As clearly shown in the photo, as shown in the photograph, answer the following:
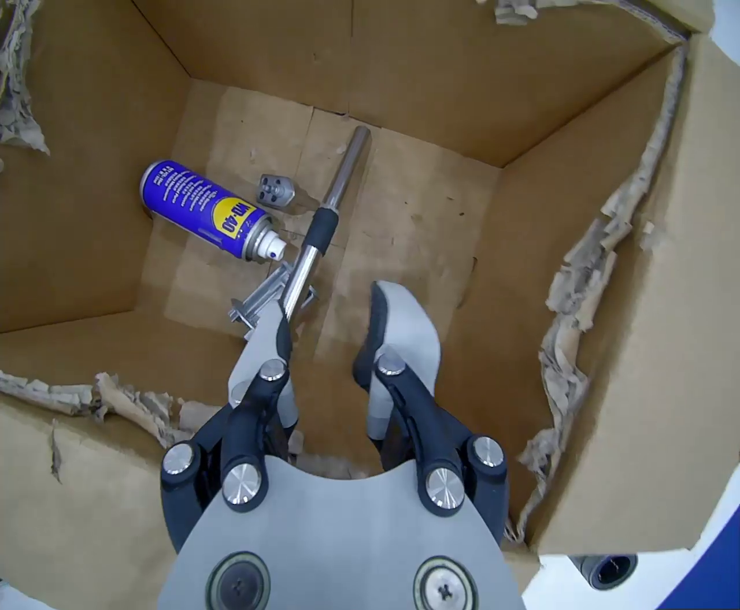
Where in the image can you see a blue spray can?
(202, 209)

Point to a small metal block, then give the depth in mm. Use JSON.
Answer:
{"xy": [277, 190], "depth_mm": 453}

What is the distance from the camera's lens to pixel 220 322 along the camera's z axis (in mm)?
517

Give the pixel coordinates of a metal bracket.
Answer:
(254,307)

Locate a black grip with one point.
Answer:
(329, 210)
